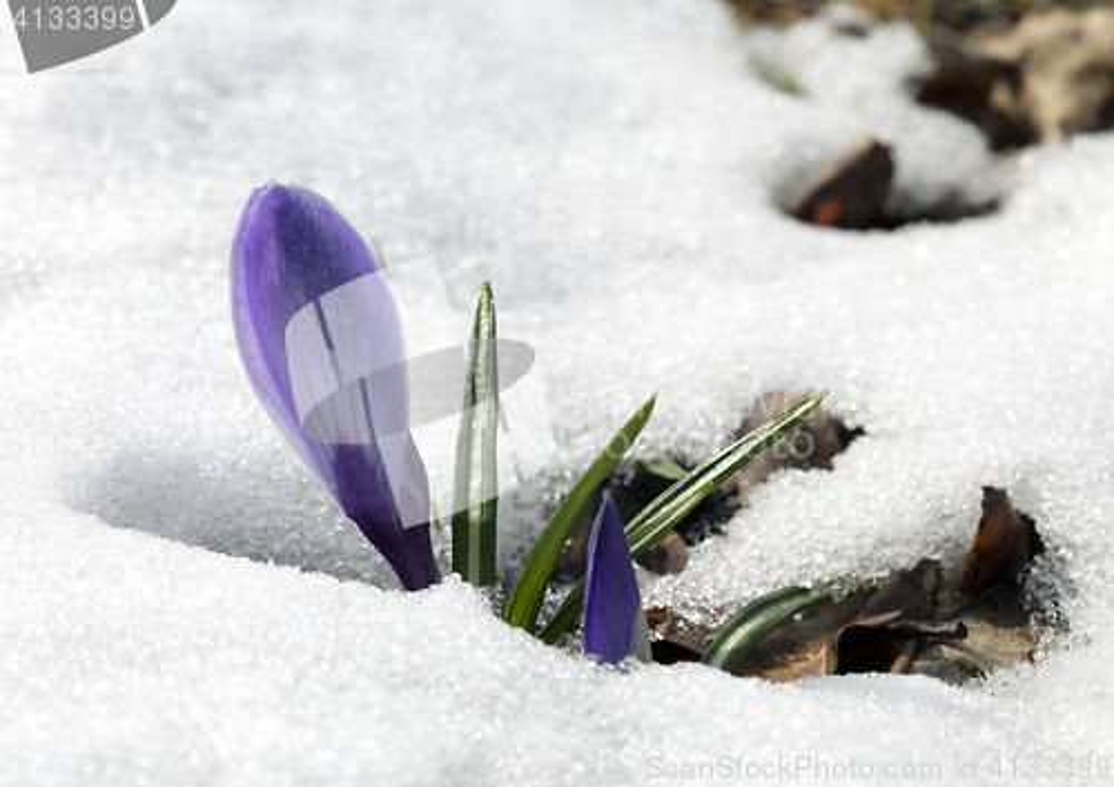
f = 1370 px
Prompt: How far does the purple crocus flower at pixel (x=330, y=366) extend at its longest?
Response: It's about 5.0 centimeters long.

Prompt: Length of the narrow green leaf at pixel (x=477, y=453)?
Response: Around 3.9 centimeters long.

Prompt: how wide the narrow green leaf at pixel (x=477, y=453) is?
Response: Around 0.5 centimeters across.

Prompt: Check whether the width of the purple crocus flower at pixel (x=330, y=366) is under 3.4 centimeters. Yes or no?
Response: yes

